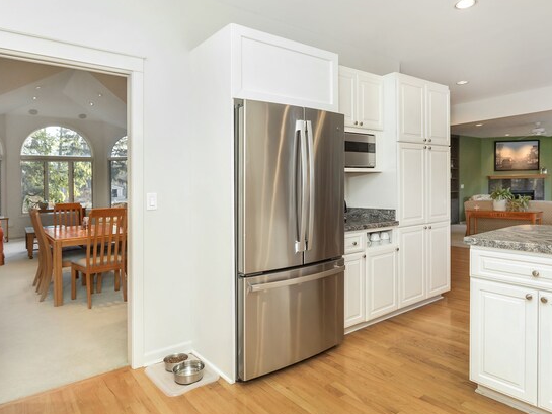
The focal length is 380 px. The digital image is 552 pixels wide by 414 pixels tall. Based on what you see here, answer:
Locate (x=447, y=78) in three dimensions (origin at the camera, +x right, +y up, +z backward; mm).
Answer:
(2355, 1772, -5242)

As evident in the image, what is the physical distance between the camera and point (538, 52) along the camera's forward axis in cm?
425

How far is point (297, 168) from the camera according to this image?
2.56 metres

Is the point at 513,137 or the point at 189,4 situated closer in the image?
the point at 189,4

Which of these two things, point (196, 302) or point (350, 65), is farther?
point (350, 65)

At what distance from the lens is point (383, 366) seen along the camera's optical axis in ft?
8.67

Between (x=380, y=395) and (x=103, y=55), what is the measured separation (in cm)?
276

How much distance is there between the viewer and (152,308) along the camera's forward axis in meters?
2.70

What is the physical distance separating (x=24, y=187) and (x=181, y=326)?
28.9 ft

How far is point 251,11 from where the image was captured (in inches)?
124

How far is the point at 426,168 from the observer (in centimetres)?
392

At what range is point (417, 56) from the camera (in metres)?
4.32

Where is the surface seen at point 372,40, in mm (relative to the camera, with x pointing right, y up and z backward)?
(973, 1683, -3842)

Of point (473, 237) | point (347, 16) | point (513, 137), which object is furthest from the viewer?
point (513, 137)

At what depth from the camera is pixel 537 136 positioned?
39.2 ft

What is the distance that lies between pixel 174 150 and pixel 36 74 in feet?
16.2

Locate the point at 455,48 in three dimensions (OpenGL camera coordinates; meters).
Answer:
(1.92, 1.71, -4.08)

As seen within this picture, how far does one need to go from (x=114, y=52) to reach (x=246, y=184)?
126 centimetres

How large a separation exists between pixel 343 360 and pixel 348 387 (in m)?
0.36

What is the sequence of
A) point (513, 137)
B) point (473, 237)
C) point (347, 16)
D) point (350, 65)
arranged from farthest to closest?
point (513, 137), point (350, 65), point (347, 16), point (473, 237)

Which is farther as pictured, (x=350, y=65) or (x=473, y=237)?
(x=350, y=65)

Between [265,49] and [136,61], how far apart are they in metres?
0.90

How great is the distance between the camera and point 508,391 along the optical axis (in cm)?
210
